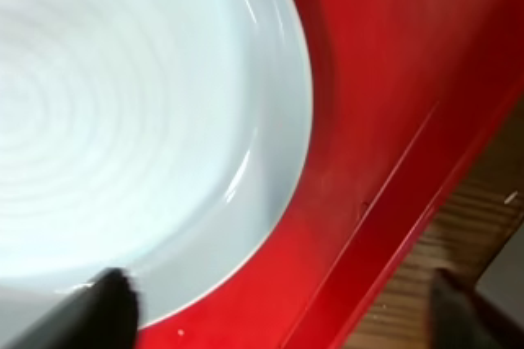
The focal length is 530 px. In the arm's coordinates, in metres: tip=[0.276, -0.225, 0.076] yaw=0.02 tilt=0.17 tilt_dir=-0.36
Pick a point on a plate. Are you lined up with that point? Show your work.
Plate: pixel (38, 72)
Going straight down, the gripper lands at: (238, 83)
Gap right in the image ≈ -0.059 m
Gap up in the image ≈ 0.007 m
Image right, in the arm's axes = (cos(yaw), sin(yaw)) = (cos(0.02), sin(0.02)) = (1.000, 0.020)
Image up, in the arm's axes = (-sin(yaw), cos(yaw)) = (-0.020, 1.000)
Move = gap right * image right + gap up * image up = -0.059 * (1.000, 0.020) + 0.007 * (-0.020, 1.000) = (-0.059, 0.006) m
New position = tip + move = (0.276, -0.225) + (-0.059, 0.006) = (0.217, -0.219) m
Distance to move = sqrt((-0.059)^2 + 0.006^2) = 0.059 m
Lined up (within 0.02 m)? 0.059 >= 0.02, so no
